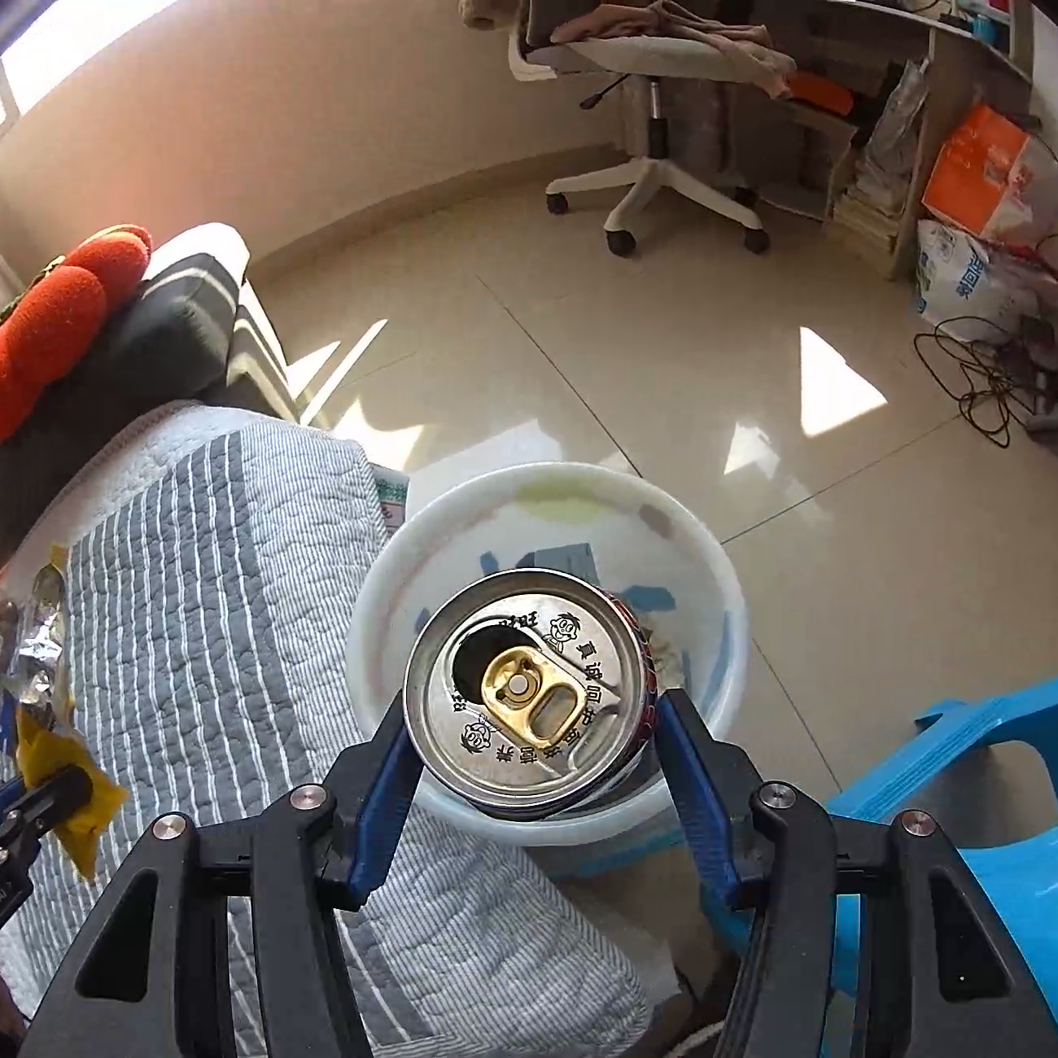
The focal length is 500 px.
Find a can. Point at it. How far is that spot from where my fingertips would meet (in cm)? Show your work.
Where the fingertips would meet: pixel (547, 710), depth ≈ 12.9 cm
Can: pixel (529, 677), depth ≈ 10.2 cm
Ahead = object depth − fingertip depth = 10.2 − 12.9 = -2.7 cm
Right of the fingertips ≈ -0.4 cm
Down from the fingertips ≈ -1.5 cm
Distance = √(ahead² + right² + down²) = √((-2.7)² + (-0.4)² + (-1.5)²) = 3.1 cm
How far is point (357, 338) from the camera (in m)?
0.895
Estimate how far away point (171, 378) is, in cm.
43.6
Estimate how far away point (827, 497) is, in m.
0.584
